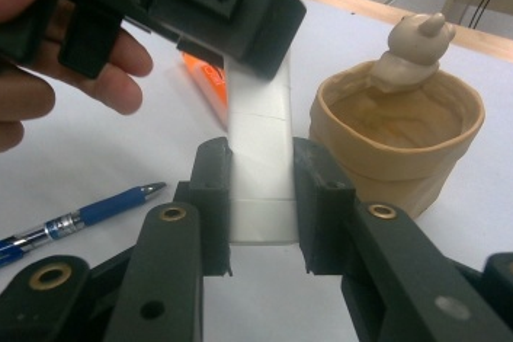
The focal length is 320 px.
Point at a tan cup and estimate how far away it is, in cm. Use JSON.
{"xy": [387, 153], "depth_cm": 12.8}
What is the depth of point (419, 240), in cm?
6.2
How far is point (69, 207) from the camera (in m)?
0.20
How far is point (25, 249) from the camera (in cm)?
17.9
